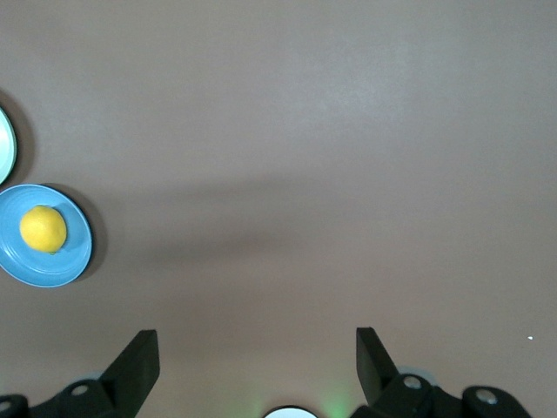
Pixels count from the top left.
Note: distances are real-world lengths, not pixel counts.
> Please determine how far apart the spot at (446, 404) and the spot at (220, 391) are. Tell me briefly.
It comes to 702 millimetres.
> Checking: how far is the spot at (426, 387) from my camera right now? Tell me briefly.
I'd estimate 101 millimetres.
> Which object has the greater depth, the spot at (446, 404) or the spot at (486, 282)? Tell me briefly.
The more distant is the spot at (486, 282).
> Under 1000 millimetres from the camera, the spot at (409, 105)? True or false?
true
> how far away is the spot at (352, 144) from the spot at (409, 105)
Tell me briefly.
It's about 111 millimetres.
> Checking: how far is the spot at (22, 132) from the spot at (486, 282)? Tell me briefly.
It comes to 887 millimetres.
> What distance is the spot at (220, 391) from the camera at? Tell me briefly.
701 millimetres or so.
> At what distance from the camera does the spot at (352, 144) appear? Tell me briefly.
Depth: 573 millimetres.
